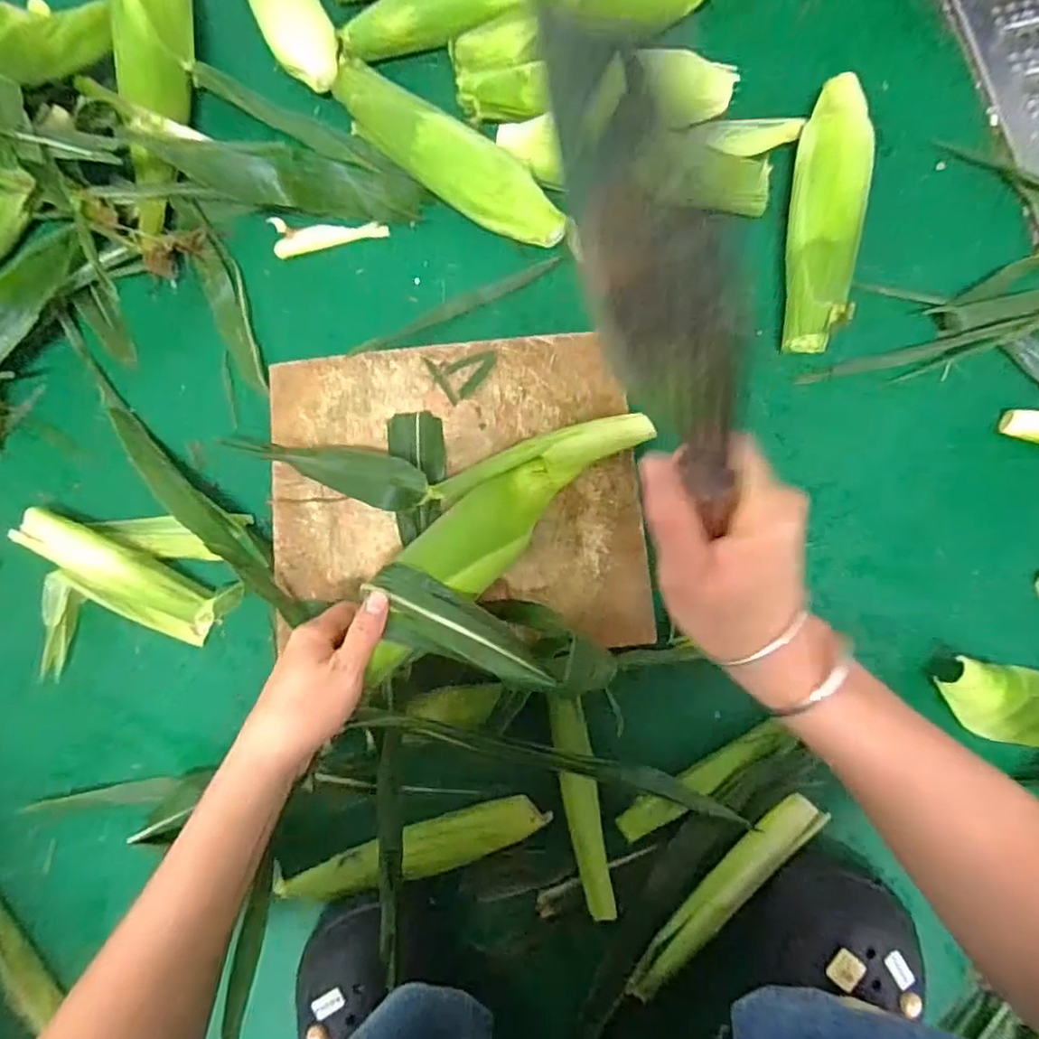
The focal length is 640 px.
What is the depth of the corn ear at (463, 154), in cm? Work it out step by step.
Endpoints: (336, 79), (562, 239)
Actual size ~ 23.3 cm
Size in pixels = sqrt((562 - 336)**2 + (239 - 79)**2) = 277 px
Depth = focal length * actual size / size in pixels = 640 * 23.3 / 277 = 53.8 cm
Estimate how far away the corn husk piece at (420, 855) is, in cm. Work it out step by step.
Endpoints: (276, 895), (547, 813)
Actual size ~ 21.0 cm
Size in pixels = sqrt((547 - 276)**2 + (895 - 813)**2) = 283 px
Depth = focal length * actual size / size in pixels = 640 * 21.0 / 283 = 47.5 cm
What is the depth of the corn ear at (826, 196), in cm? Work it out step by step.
Endpoints: (848, 72), (807, 355)
Actual size ~ 23.6 cm
Size in pixels = sqrt((848 - 807)**2 + (355 - 72)**2) = 286 px
Depth = focal length * actual size / size in pixels = 640 * 23.6 / 286 = 52.8 cm
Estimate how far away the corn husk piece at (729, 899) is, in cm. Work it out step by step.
Endpoints: (812, 803), (626, 990)
Actual size ~ 19.6 cm
Size in pixels = sqrt((812 - 626)**2 + (990 - 803)**2) = 264 px
Depth = focal length * actual size / size in pixels = 640 * 19.6 / 264 = 47.5 cm
